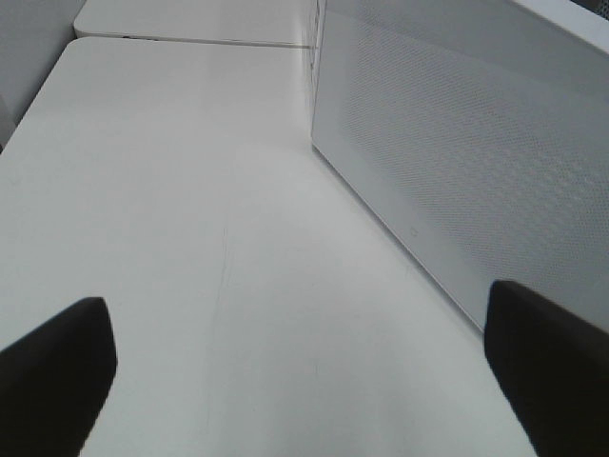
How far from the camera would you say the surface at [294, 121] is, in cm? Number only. 58.6
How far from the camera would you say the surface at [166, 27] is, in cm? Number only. 73.9
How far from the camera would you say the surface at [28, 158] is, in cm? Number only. 52.1
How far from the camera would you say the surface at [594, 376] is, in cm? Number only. 8.2
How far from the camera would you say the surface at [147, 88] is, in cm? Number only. 62.3
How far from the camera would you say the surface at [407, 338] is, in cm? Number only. 39.0
